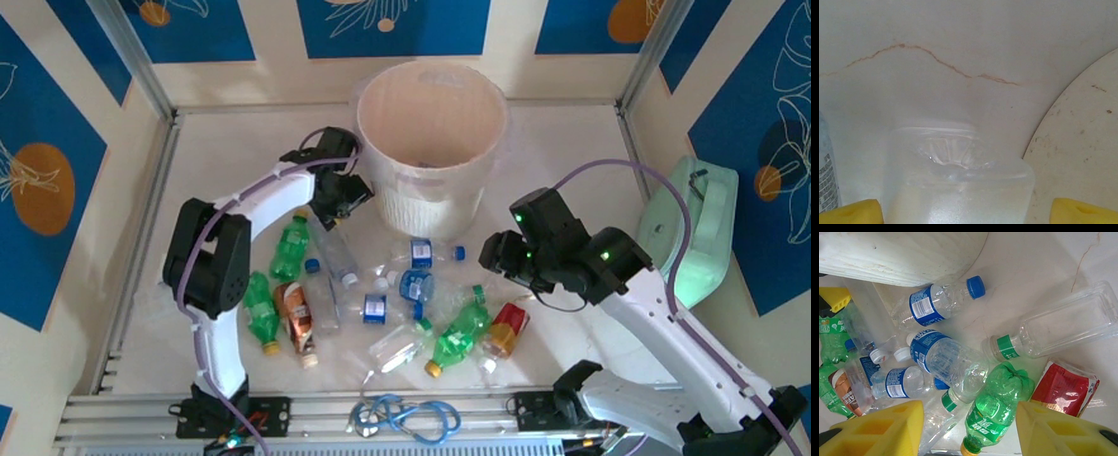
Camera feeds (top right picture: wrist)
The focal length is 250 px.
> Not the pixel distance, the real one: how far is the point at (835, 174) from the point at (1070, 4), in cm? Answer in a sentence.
Going straight from the point at (835, 174) to the point at (1070, 4) covers 15.4 centimeters.
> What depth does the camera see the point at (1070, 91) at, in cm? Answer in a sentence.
The point at (1070, 91) is at a depth of 15.0 centimeters.
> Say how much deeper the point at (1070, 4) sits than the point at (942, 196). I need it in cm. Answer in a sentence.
From the viewpoint, the point at (1070, 4) is farther than the point at (942, 196) by approximately 5.2 centimeters.
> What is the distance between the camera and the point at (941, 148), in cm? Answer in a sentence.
The point at (941, 148) has a depth from the camera of 12.9 centimeters.
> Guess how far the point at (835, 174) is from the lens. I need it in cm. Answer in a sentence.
The distance between the lens and the point at (835, 174) is 11.6 centimeters.
